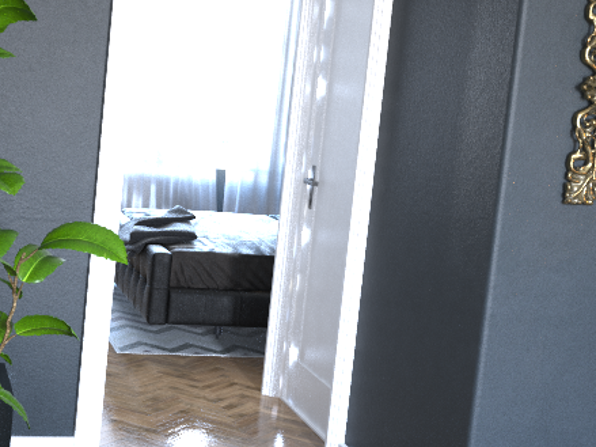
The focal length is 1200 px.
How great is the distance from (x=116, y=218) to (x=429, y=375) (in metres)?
1.36

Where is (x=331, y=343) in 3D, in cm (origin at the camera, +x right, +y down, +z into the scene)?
(15, 53, 541)

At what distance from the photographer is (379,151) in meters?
4.93

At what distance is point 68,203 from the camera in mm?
4645

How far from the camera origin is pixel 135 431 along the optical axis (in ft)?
17.1

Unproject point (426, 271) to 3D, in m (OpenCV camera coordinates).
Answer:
(0.47, 0.17, 4.43)

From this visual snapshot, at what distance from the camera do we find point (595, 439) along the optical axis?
419 centimetres

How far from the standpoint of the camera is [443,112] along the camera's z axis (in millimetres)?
4376

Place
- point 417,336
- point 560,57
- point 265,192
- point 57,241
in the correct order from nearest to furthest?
1. point 57,241
2. point 560,57
3. point 417,336
4. point 265,192

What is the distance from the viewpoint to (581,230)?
4051 mm

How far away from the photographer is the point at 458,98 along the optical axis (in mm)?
4268

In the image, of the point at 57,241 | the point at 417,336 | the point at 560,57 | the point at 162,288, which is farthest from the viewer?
the point at 162,288

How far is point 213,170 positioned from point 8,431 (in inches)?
214

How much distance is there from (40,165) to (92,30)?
1.82 ft

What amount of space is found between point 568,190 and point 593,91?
33cm

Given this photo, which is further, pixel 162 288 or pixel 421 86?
pixel 162 288

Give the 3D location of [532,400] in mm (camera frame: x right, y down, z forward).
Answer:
(787, 591, 4086)

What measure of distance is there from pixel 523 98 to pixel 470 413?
3.46ft

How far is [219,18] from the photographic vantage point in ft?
30.7

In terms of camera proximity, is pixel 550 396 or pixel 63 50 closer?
pixel 550 396

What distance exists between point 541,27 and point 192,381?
117 inches

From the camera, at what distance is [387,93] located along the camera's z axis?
16.0 feet

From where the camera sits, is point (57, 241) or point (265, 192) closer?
point (57, 241)
